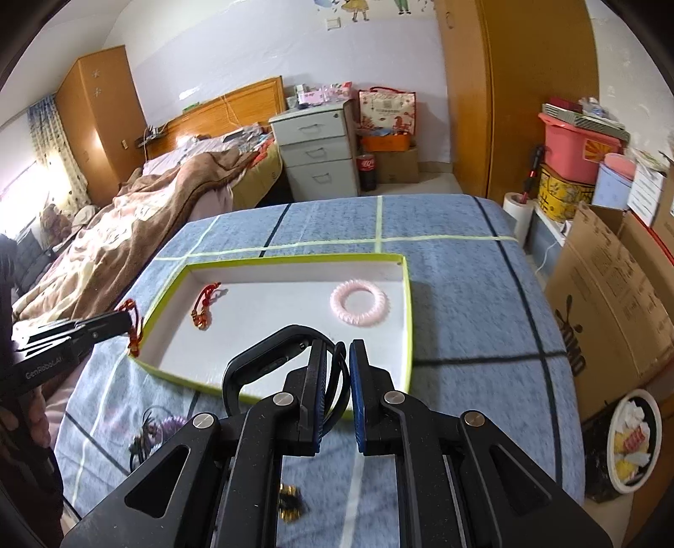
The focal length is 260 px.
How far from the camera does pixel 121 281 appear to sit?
20.07 inches

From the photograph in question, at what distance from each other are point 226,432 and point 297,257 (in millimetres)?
219

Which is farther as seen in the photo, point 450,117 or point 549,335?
point 450,117

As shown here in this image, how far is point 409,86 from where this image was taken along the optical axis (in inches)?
48.27

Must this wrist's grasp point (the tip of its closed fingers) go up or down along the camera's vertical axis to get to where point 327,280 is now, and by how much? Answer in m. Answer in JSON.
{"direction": "up", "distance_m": 0.039}

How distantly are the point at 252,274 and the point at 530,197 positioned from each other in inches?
42.07

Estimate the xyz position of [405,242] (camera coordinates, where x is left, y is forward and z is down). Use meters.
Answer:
(-0.085, 0.305, -0.050)

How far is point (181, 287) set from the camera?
297mm

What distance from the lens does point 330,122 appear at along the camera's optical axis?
3.620 feet

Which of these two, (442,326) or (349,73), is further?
(349,73)

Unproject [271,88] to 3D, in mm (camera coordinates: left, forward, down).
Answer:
(407, 1290, -1259)

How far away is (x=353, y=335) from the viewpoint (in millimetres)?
224

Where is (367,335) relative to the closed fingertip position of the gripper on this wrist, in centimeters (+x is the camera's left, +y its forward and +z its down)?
(-2.7, 9.2, 0.9)

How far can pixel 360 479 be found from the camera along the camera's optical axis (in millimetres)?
139

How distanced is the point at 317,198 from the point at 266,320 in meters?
1.302

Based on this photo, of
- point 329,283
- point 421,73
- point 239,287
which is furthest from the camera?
point 421,73

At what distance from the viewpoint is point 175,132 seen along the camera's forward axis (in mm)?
1575

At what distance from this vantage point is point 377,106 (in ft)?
4.093

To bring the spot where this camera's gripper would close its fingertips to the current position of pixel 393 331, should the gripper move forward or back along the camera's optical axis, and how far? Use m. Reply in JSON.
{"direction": "forward", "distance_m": 0.090}

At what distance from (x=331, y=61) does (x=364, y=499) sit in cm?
188.2

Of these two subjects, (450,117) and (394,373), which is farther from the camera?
(450,117)

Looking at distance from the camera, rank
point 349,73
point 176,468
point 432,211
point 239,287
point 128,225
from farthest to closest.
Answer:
point 349,73, point 128,225, point 432,211, point 239,287, point 176,468

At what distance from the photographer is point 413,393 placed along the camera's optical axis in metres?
0.176

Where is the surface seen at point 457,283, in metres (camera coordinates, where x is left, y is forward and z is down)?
(-0.124, 0.244, -0.001)

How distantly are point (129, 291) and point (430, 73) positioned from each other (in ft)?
5.893

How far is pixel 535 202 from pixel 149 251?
1.364 metres

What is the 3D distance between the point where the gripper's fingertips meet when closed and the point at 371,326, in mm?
103
